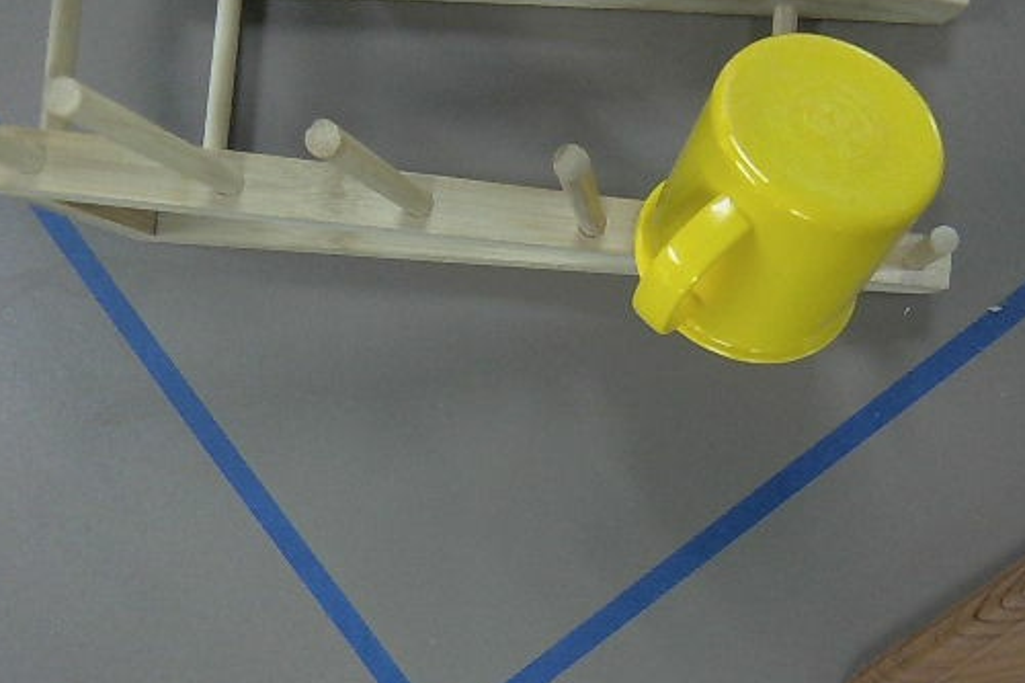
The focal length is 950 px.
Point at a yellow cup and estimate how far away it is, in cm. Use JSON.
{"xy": [792, 195], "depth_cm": 24.1}
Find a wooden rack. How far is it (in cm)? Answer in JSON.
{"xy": [429, 204], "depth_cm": 29.9}
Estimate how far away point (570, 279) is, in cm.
36.2
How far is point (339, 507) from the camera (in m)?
0.37
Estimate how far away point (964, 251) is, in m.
0.35
